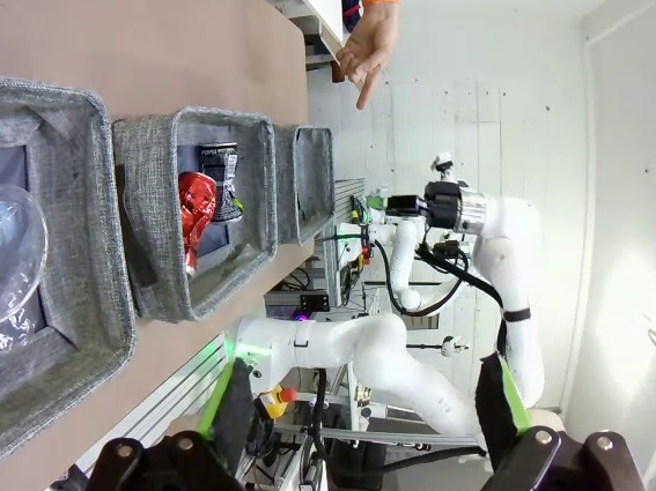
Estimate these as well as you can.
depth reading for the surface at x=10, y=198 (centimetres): 25.6
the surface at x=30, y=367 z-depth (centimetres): 27.7
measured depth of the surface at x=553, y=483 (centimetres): 8.3
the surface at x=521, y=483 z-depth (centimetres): 7.0
